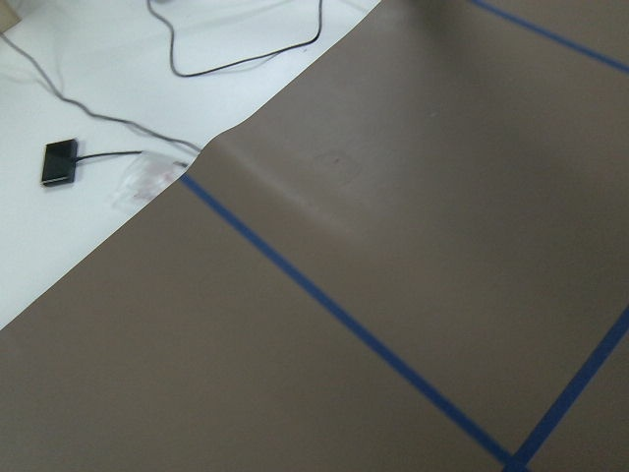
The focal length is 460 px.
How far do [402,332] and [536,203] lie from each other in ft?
0.567

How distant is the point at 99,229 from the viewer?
23.71 inches

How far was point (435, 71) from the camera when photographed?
1.630 feet

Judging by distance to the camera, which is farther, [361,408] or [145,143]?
[145,143]

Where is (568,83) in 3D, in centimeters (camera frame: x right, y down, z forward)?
(26.1, -15.9, 46.7)

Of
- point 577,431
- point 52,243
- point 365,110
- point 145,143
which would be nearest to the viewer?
point 577,431

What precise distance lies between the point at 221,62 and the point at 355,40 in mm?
263

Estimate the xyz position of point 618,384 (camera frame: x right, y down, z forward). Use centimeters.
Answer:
(23.0, 11.2, 34.4)

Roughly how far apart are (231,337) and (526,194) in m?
0.298

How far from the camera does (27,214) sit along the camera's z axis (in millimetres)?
630

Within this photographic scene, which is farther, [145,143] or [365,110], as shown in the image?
[145,143]

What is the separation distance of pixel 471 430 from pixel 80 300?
36.5cm

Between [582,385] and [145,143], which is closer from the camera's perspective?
[582,385]

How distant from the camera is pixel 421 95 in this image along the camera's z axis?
0.486 m

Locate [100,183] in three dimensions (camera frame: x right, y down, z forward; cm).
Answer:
(-29.9, -7.6, 63.7)

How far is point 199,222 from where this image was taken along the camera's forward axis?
45.6 cm

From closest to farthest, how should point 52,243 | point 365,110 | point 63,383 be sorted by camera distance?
point 63,383, point 365,110, point 52,243

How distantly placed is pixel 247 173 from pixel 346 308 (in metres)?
0.178

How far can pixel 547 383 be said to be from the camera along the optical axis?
13.83 inches

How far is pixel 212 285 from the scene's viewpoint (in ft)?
1.393

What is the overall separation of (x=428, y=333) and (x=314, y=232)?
13.8 cm

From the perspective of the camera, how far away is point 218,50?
720 mm

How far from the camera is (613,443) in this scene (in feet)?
1.077
